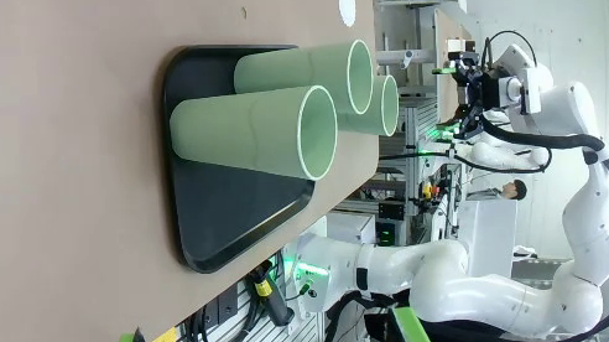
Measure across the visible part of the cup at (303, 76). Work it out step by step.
True size ≈ 17.1 cm
Endpoints: (234, 76), (373, 76)
Size in pixels = 373 - 234 = 139 px
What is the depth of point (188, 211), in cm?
49.2
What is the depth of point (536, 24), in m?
4.297
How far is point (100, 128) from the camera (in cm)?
38.3
